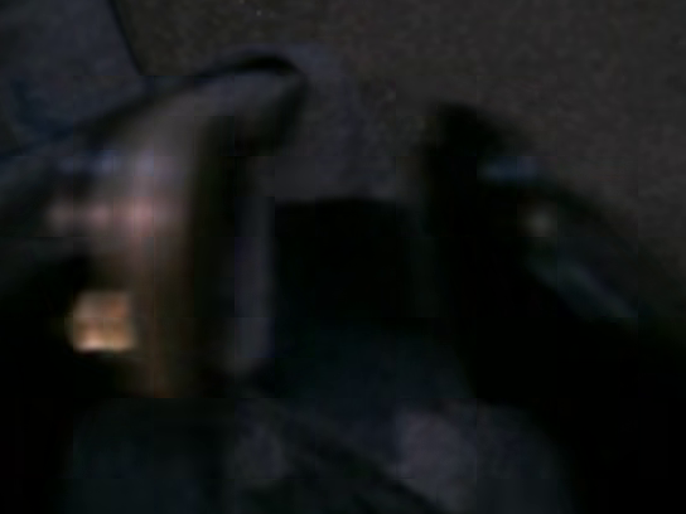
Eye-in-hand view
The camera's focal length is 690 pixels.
Question: Tell me the distance from the viewpoint to pixel [38, 77].
A: 6 centimeters
B: 14 centimeters
C: 3 centimeters
D: 1 centimeter
Answer: B

Question: Please compute the straight-line distance between pixel [617, 121] and pixel [49, 243].
A: 6 centimeters
B: 26 centimeters
C: 54 centimeters
D: 12 centimeters
Answer: D

Question: Is pixel [71, 114] set back farther from the camera than pixel [124, 238]?
A: No
B: Yes
Answer: B

Question: Give an estimate of the distance between pixel [124, 238] and pixel [38, 77].
A: 8 centimeters
B: 16 centimeters
Answer: A

